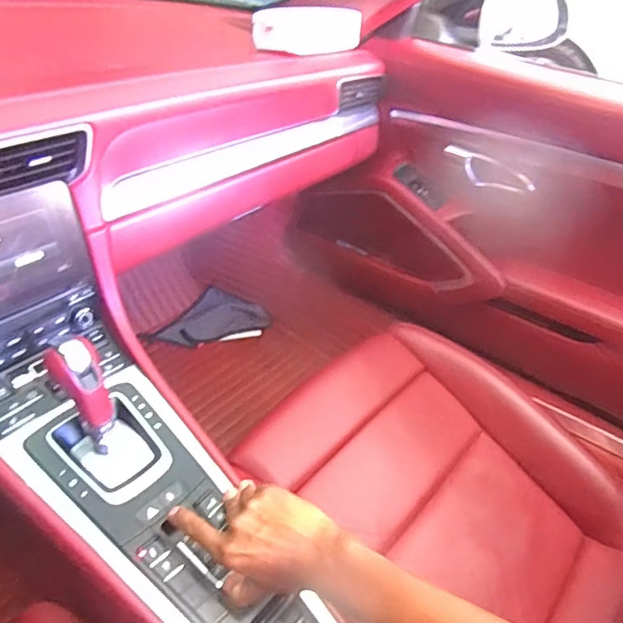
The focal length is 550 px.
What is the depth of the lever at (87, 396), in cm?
54.1
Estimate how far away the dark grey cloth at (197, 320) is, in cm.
126.1
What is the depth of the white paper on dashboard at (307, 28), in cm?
83.1
